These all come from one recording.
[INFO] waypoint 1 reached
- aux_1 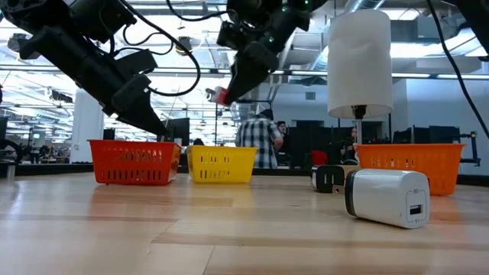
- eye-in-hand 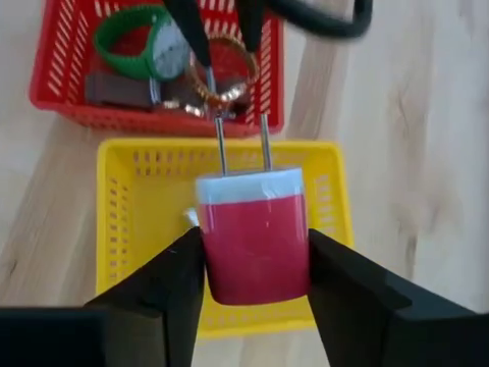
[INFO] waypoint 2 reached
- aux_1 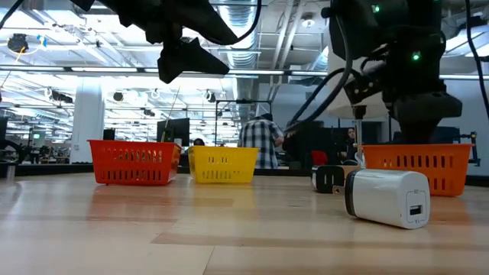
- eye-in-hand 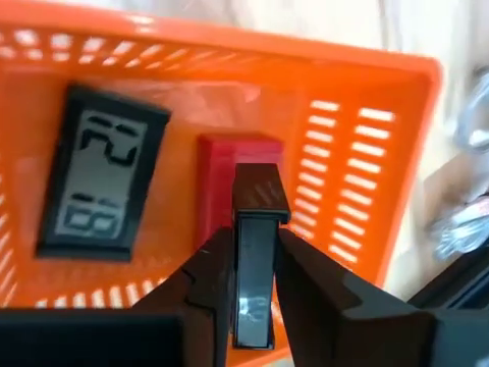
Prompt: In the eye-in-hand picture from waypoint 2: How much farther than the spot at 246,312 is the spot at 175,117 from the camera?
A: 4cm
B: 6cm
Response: A

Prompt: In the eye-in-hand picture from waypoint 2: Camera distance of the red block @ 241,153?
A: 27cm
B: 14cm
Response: B

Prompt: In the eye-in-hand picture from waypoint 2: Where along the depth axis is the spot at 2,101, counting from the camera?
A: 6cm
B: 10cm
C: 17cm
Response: B

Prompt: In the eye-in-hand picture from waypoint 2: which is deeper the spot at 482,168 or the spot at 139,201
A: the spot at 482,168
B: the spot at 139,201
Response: A

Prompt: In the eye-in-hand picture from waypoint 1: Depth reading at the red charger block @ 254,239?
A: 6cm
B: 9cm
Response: B

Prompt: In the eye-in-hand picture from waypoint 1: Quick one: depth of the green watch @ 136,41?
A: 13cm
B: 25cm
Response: B

